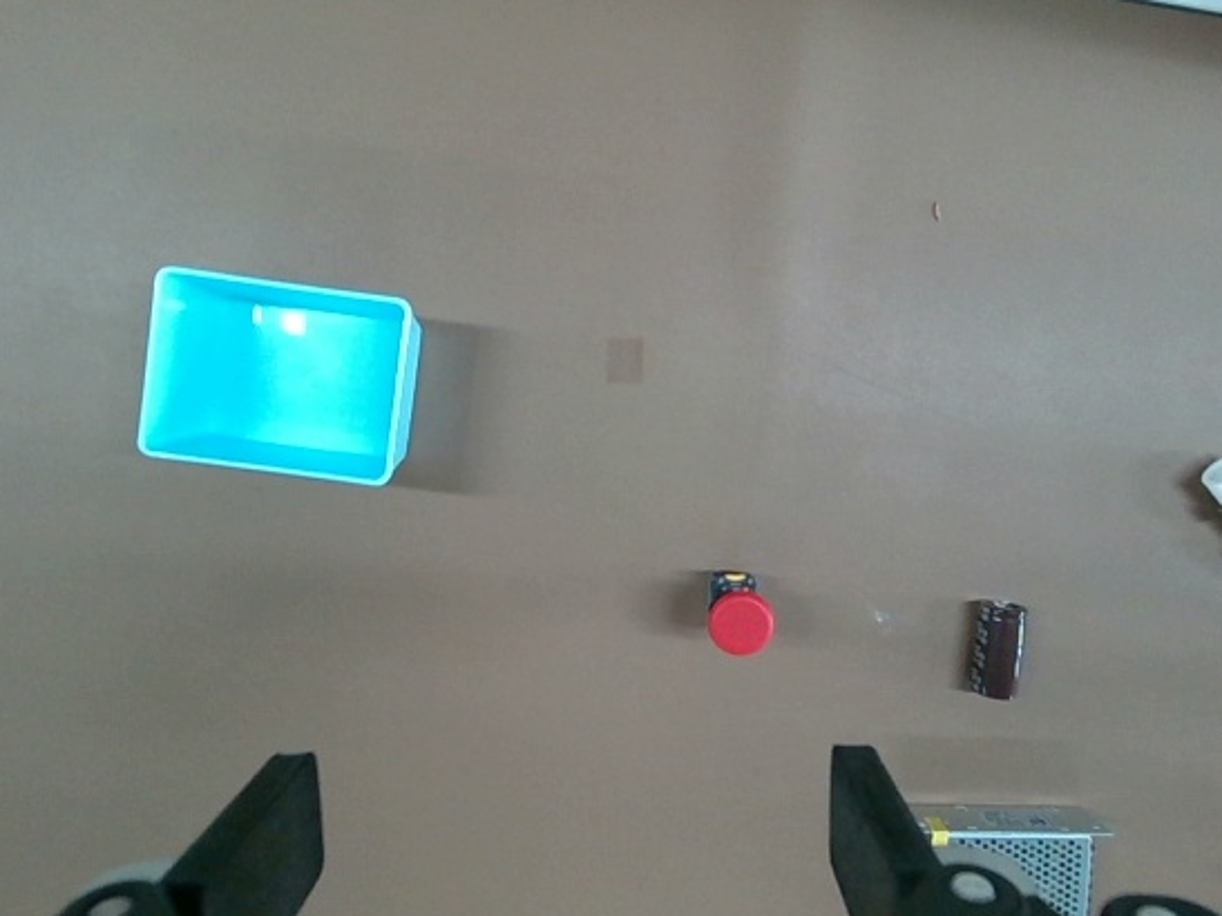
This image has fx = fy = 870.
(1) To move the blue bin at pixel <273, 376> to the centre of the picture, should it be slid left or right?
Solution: right
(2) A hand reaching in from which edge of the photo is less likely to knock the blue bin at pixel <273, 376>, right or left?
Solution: right
